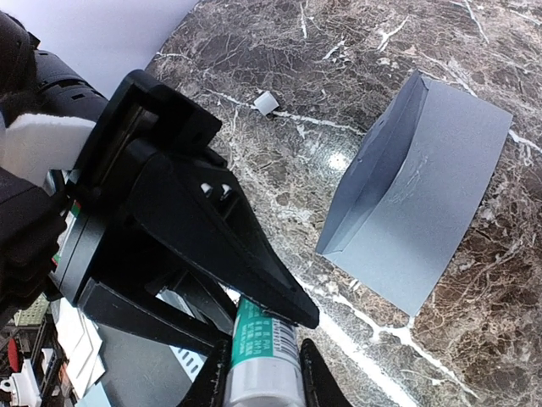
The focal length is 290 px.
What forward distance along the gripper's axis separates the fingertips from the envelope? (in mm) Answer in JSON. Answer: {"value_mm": 165}
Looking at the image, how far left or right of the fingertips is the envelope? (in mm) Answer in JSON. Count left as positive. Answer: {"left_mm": -134}
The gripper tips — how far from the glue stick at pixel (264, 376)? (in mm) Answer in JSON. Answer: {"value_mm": 27}
